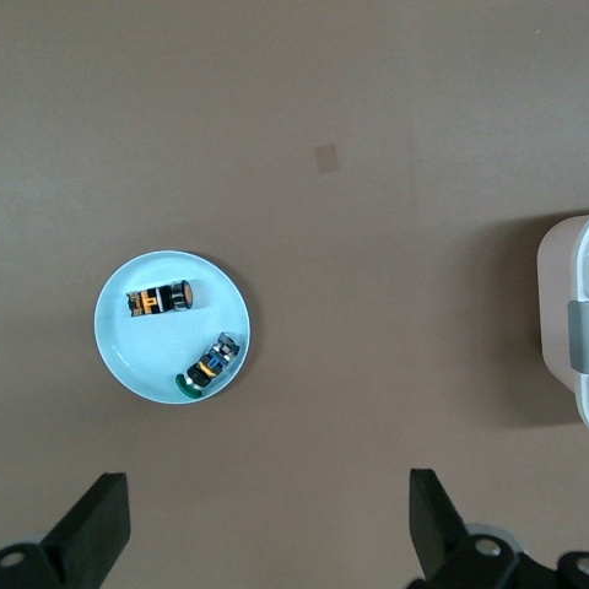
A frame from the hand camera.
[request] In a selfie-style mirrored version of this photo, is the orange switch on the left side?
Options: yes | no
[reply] no
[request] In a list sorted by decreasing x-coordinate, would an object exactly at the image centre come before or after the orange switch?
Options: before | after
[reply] before
